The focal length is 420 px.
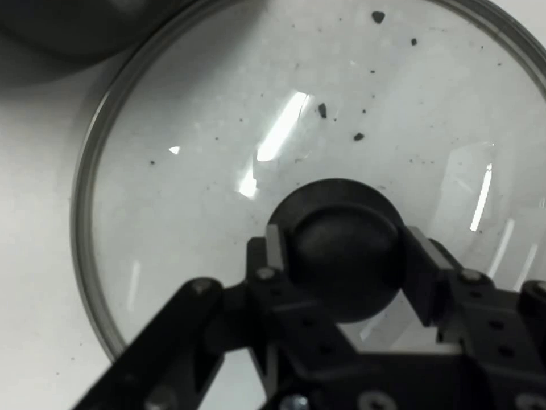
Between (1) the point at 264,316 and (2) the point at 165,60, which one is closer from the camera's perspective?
(1) the point at 264,316

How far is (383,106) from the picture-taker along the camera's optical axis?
0.20 metres

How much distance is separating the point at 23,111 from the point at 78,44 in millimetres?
78

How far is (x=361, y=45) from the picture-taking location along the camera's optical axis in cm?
19.3

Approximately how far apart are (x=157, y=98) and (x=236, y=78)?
39 mm

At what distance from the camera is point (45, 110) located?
0.690 ft

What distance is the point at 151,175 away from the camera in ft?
0.67

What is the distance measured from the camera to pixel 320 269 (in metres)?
0.15

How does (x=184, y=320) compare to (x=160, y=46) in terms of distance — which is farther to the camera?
(x=160, y=46)

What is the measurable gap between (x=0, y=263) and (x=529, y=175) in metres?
0.27

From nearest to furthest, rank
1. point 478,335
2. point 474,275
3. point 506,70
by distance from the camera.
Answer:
point 478,335
point 474,275
point 506,70

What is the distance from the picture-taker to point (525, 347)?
3.61 inches

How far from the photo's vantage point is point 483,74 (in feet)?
0.63

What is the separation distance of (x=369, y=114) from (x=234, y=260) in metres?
0.10

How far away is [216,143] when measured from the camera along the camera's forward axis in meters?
0.20

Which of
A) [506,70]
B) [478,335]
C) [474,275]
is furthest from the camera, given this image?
[506,70]

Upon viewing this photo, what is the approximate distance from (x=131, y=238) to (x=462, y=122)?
0.17m

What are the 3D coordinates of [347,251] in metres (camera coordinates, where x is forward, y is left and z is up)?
(0.149, -0.026, -0.016)

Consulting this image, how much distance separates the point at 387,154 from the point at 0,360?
234 millimetres

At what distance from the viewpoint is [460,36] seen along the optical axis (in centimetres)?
19.1

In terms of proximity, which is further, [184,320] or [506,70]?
[506,70]

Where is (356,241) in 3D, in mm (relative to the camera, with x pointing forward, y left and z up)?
(149, -29, -13)

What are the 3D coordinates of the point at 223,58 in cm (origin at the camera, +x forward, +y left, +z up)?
(19.6, 2.4, 6.9)
